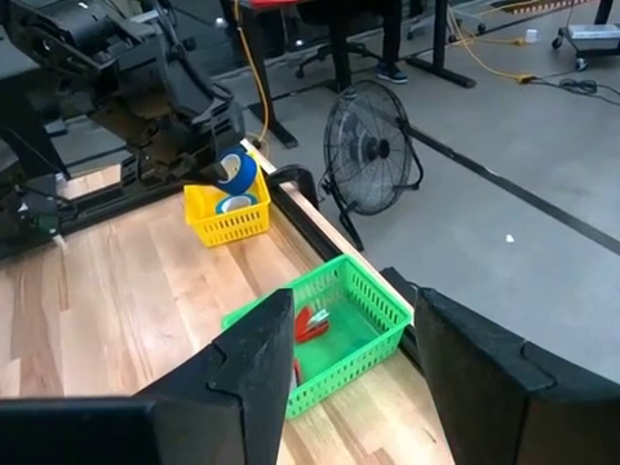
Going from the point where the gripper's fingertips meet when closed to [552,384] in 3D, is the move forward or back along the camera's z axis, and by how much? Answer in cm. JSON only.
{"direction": "back", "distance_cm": 5.0}

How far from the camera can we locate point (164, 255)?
0.592 metres

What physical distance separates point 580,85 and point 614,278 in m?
1.780

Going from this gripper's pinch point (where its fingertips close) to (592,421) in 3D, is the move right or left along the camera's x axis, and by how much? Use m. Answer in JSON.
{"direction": "right", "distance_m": 0.019}

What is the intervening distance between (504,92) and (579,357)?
83.05 inches

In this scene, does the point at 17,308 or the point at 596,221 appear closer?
the point at 17,308

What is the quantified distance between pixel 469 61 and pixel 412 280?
2.478m

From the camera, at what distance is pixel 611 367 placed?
123.4 cm

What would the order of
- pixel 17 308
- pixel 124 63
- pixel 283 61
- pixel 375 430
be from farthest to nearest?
pixel 283 61, pixel 17 308, pixel 124 63, pixel 375 430

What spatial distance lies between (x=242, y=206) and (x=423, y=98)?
8.588ft

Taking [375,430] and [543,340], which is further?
[543,340]

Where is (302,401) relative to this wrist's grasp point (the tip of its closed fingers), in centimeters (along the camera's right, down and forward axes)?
(-1.9, 12.8, 25.4)

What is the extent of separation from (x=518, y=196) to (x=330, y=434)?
186.6 cm

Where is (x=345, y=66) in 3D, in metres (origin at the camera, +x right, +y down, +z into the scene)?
(0.269, -1.255, 3.140)

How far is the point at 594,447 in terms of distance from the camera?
1.81 inches

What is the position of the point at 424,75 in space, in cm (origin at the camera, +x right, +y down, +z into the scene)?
(89.6, -123.1, 323.8)

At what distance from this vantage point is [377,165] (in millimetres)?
1799

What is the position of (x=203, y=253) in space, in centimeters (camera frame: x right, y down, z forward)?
(-14.7, 2.9, 58.0)

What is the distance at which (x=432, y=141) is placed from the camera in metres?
2.430

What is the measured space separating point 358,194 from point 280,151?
37.78 inches

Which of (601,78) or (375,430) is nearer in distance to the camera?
(375,430)

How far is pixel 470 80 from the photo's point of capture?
2.994 meters

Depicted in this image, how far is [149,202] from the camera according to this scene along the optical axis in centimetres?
70.2

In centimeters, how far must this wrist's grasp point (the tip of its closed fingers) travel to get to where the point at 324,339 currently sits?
34.4

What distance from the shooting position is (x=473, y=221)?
72.35 inches

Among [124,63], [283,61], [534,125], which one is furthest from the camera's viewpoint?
[283,61]

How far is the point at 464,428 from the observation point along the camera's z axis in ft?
0.256
